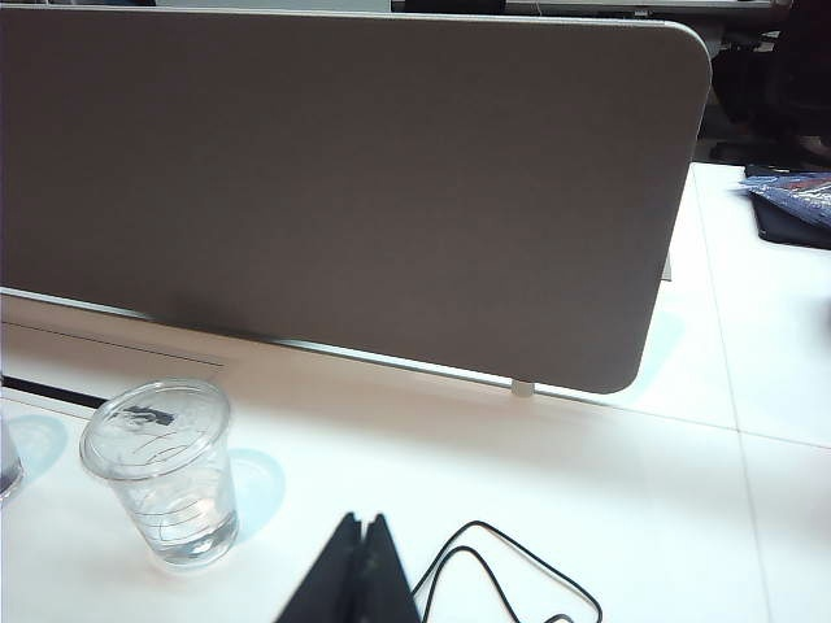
open gripper how much for the taller cup at 162,469?
1. 3 in 2. 2 in 3. 1 in
Answer:
1
What's the distance from my viewpoint to the taller cup at 162,469?
1. 15 in 2. 44 in 3. 26 in 4. 9 in
Answer:
1
Actual length of the taller cup at 162,469, please.
1. 10 in 2. 38 in 3. 5 in 4. 20 in
Answer:
3
